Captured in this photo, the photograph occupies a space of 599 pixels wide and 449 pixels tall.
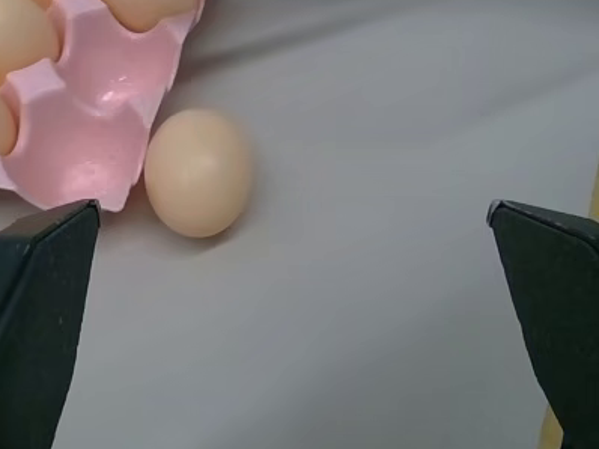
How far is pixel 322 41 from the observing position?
0.284 meters

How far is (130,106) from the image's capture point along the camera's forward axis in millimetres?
203

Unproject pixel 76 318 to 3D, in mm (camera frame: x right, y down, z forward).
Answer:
(-33, 14, 87)

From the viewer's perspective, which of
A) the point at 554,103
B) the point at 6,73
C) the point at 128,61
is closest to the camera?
the point at 6,73

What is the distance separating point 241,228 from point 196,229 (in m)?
0.024

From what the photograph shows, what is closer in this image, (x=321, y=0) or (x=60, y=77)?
(x=60, y=77)

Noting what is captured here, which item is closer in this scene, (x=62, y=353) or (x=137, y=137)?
(x=62, y=353)

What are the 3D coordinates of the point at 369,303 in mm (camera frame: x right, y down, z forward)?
(23, 26, 204)

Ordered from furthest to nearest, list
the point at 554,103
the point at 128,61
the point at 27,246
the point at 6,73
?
the point at 554,103 > the point at 128,61 > the point at 6,73 > the point at 27,246

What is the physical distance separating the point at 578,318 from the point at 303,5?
252 millimetres

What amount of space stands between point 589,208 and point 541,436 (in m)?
0.100

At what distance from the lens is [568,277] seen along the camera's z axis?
0.281 feet

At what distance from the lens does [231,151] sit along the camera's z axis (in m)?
0.199

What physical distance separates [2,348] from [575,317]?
0.238ft

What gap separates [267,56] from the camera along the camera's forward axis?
27.4 cm

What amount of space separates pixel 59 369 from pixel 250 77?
0.672 ft

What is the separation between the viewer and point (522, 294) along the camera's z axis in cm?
9.8

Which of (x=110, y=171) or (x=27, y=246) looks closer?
(x=27, y=246)

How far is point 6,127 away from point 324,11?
0.565ft

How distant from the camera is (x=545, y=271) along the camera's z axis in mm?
91

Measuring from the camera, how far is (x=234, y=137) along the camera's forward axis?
20.3cm

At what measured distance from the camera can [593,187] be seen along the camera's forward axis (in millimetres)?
255

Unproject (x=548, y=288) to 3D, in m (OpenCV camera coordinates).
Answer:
(0.036, 0.009, 0.091)
